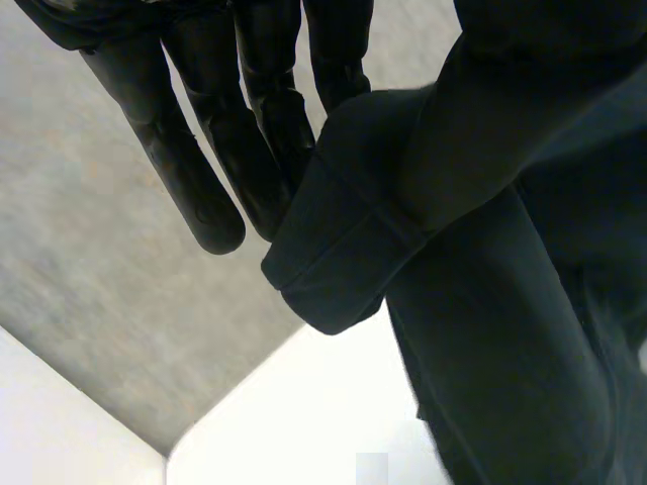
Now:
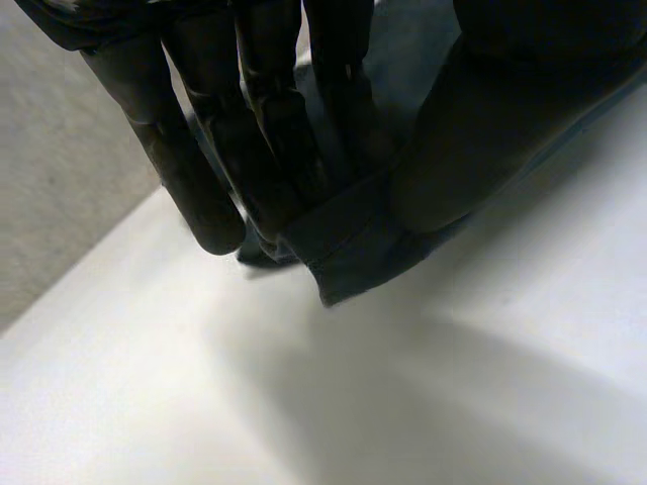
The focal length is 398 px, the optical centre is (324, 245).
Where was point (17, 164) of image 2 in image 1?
[256, 277]
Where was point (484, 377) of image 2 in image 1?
out of view
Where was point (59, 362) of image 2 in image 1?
[293, 442]
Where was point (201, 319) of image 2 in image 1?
[403, 454]
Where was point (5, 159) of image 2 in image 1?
[250, 273]
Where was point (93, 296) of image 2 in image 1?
[307, 390]
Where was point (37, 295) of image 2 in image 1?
[255, 365]
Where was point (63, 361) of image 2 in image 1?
[297, 442]
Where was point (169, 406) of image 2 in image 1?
out of view
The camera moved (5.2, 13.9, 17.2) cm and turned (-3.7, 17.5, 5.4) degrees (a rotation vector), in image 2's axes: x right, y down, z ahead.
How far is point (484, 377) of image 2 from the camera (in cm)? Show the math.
Same point in image 1: out of view, so can't triangulate
Depth: about 13.9 cm
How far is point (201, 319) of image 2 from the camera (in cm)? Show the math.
Same point in image 1: (403, 454)
Lens distortion: small
With the camera's turn undone = (403, 454) rotated by (3.7, -17.5, -5.4) degrees = (297, 416)
Parallax in y = 416 - 319 = 97 px
Pixels from centre = 416 - 245 = 171 px
Depth = (focal length * move down - pixels from centre * move ahead) / parallax = (398 * 13.9 - 171 * 17.2) / 97 = (5532.2 - 2941.2) / 97 = 2591 / 97 = 26.7 cm
